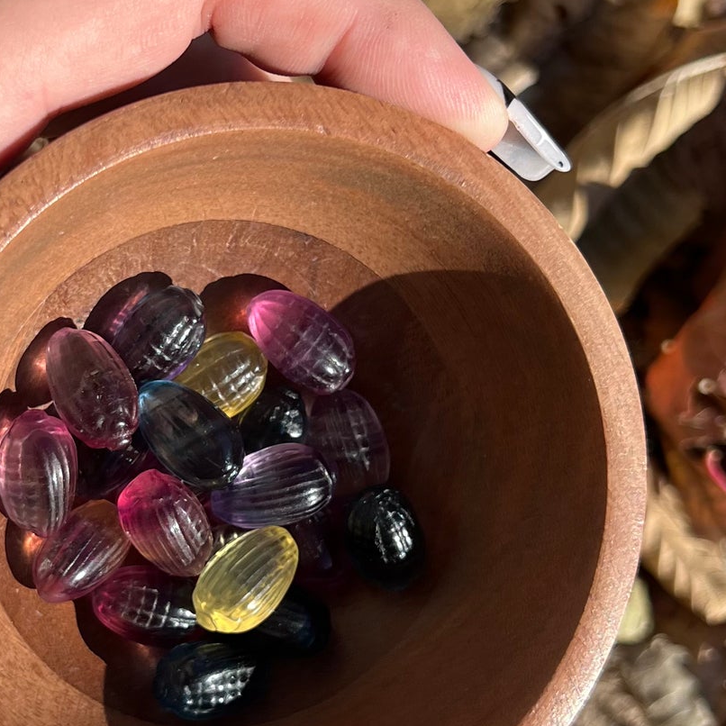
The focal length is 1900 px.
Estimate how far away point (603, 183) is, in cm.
29.0
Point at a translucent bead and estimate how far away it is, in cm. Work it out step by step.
Position in the image: (37, 472)
Edge pixels: (37, 412), (37, 532)
Size in pixels = 532 − 412 = 120 px
Physical size ≈ 1.5 cm
Depth = focal length × physical size / size in pixels = 1900 × 1.5 / 120 = 23.8 cm
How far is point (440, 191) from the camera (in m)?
0.235
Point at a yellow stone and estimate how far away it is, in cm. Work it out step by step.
Position in the image: (246, 579)
Edge pixels: (201, 627), (289, 532)
Size in pixels = √((289 − 201)² + (627 − 532)²) = 129 px
Physical size ≈ 1.7 cm
Depth = focal length × physical size / size in pixels = 1900 × 1.7 / 129 = 25.0 cm
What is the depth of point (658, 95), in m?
0.286
